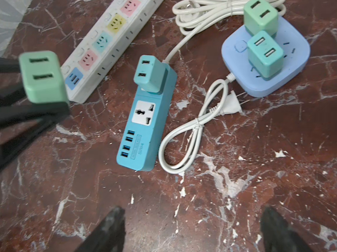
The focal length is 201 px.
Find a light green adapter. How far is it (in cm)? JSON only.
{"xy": [259, 15], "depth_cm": 24.4}
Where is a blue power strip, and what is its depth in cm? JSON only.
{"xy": [147, 120], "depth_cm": 31.0}
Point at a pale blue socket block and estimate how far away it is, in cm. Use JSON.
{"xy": [292, 58], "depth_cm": 26.3}
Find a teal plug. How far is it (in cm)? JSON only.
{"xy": [149, 73], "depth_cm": 27.4}
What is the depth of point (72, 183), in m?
0.352
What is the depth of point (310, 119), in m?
0.264
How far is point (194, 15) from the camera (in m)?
0.336
